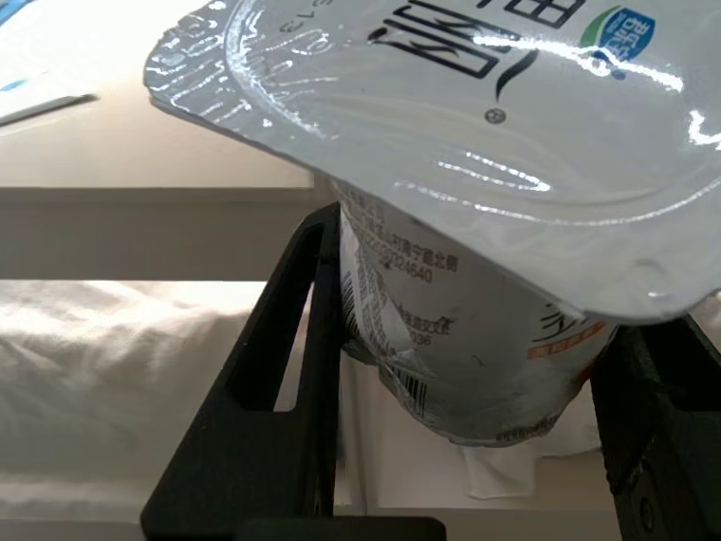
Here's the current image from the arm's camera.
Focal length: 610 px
What's the distance to the spot at (415, 453) from the camera position? Its depth is about 85.4 cm.
Does the spot at (161, 214) or the spot at (104, 112) sit farther from the camera? the spot at (104, 112)
Compute the depth of the spot at (85, 538) in camera coordinates. Estimated at 87.9 cm.
How much distance lies between the spot at (140, 160) and the spot at (85, 538), point to point? Around 61.6 cm, point to point.
What is the depth value of the spot at (140, 160)? 51.2 cm, roughly.
